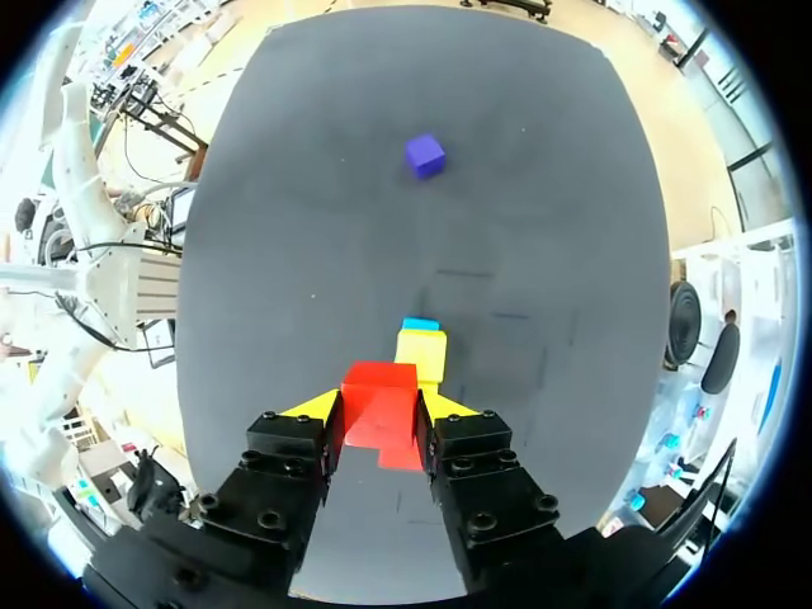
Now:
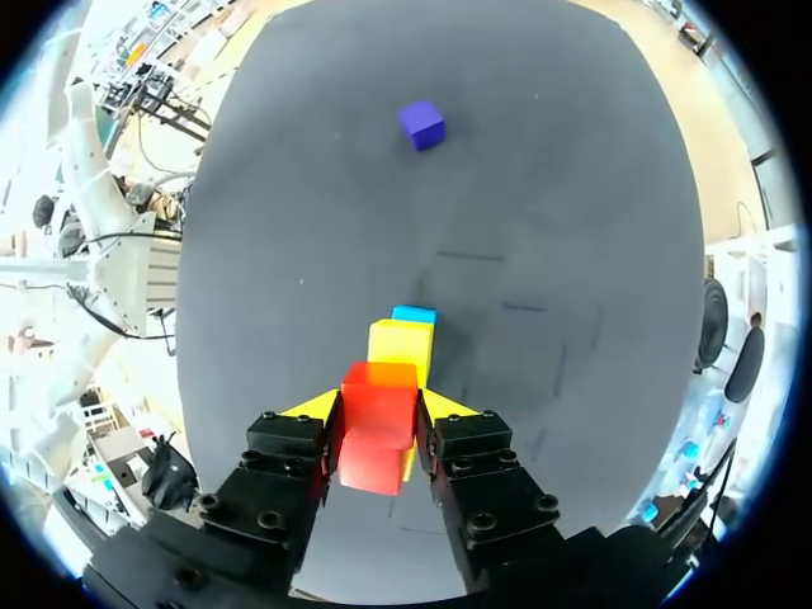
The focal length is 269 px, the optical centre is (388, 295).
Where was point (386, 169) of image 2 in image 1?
[388, 193]
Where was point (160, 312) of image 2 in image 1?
[142, 324]
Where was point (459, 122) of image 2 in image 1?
[455, 150]
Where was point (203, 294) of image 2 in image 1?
[205, 307]
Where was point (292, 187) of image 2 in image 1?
[298, 205]
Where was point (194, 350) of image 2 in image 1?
[195, 362]
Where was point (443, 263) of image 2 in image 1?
[440, 279]
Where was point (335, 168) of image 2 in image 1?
[340, 189]
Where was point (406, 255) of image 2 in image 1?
[408, 272]
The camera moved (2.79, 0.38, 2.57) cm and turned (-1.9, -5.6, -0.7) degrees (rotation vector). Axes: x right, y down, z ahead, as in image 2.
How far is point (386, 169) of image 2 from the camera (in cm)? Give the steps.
Match in image 1: (388, 193)
Lens distortion: too large to triangulate
Depth by eye ≈ 22.2 cm
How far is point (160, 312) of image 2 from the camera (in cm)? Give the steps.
Match in image 1: (142, 324)
Lens distortion: too large to triangulate
Depth by eye ≈ 88.0 cm
